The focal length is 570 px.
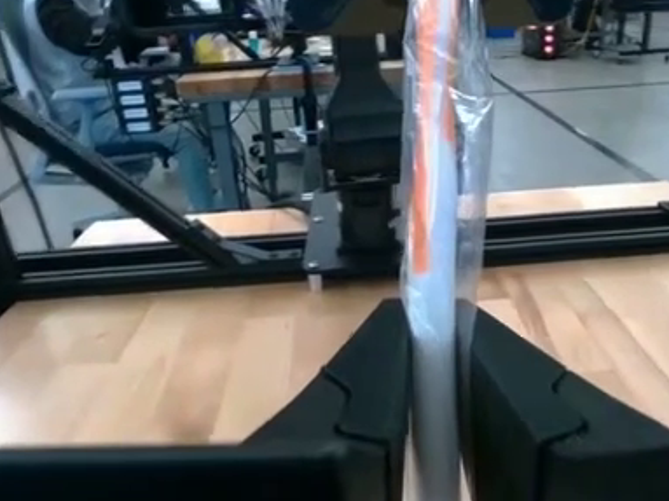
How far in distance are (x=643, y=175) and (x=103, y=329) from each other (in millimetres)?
3056

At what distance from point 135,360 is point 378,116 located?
283 mm

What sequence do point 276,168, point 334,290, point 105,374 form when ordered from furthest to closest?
point 276,168 → point 334,290 → point 105,374

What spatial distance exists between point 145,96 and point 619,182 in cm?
234.1

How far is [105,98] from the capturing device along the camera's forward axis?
201.0 cm

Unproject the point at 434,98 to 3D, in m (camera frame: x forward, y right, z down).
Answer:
(0.093, 0.017, -0.026)

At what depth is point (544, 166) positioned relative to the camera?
10.439 ft

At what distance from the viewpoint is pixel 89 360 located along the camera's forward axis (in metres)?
0.475

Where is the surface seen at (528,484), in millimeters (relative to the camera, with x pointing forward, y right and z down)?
(66, 23, 28)

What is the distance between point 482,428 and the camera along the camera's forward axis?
8.2 cm

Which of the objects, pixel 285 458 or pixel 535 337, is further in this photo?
pixel 535 337

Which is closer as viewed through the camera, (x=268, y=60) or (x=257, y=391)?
(x=257, y=391)

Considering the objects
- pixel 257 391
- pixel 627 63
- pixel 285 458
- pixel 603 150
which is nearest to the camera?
pixel 285 458

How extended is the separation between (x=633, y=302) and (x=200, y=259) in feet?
1.306

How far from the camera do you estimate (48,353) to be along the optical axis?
1.603 ft

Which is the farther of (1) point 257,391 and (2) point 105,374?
(2) point 105,374

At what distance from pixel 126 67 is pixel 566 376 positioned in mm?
1960

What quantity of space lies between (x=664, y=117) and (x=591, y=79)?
1.296 meters

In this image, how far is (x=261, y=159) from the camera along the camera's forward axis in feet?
9.772

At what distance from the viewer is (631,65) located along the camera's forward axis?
5.306 m

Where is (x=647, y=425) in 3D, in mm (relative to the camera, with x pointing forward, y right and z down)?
(61, 35, 19)

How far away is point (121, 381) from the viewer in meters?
0.447

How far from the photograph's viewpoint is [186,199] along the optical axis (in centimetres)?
233.3
